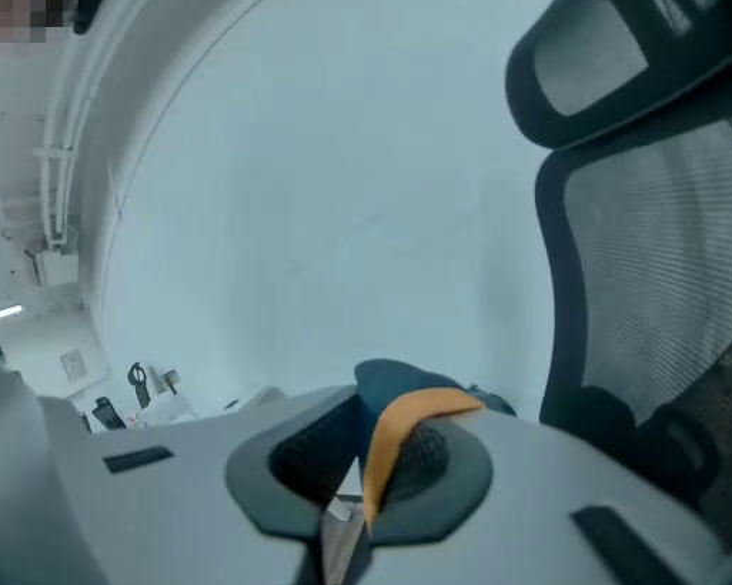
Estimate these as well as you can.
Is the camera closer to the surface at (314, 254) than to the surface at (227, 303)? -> yes
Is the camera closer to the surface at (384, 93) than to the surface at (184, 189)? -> yes
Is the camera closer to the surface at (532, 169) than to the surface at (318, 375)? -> yes
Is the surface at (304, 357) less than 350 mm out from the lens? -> no
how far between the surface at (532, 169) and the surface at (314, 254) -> 574 mm
